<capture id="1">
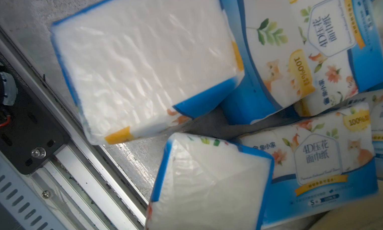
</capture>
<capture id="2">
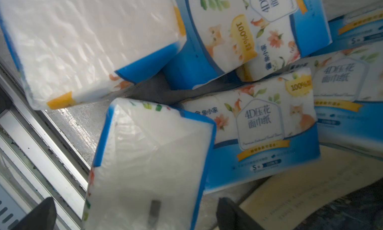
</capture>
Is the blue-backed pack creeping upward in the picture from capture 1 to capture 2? yes
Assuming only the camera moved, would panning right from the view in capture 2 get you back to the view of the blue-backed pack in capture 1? no
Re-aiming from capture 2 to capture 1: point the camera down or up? up
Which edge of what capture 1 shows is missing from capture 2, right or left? left
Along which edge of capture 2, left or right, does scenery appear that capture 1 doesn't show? right
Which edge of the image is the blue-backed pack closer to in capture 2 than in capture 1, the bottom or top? top
